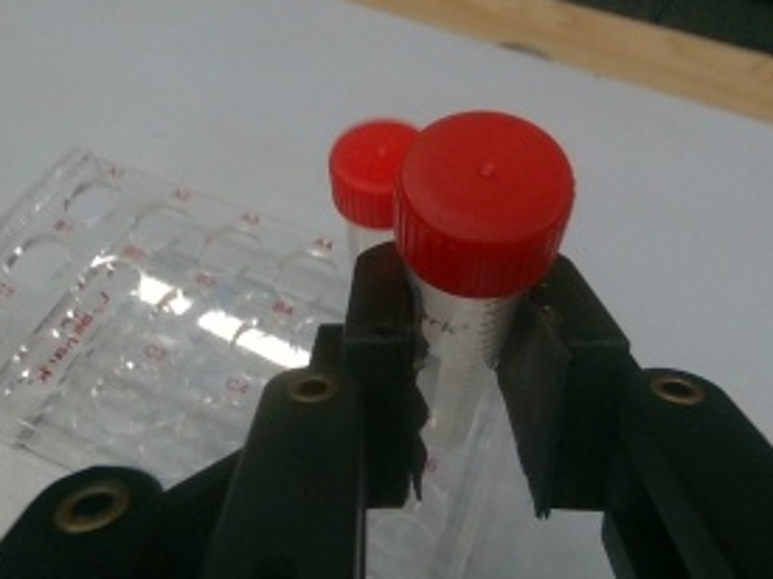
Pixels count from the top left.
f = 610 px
Input: check: width of the red cap seen at (x=484, y=192) < 0.03 metres?
(a) No (b) Yes
Output: (b)
Input: Tell me the distance from the viewpoint to the red cap seen at (x=484, y=192).
(a) 0.071 metres (b) 0.169 metres (c) 0.260 metres (d) 0.109 metres
Output: (a)
